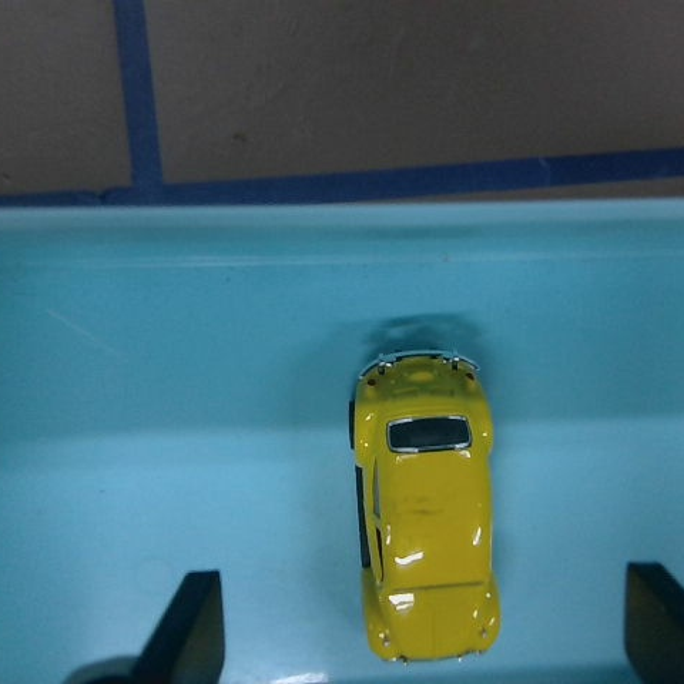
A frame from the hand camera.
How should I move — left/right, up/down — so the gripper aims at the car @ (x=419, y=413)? Right: 0.003 m, up: 0.032 m.
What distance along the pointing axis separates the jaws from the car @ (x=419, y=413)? About 0.041 m.
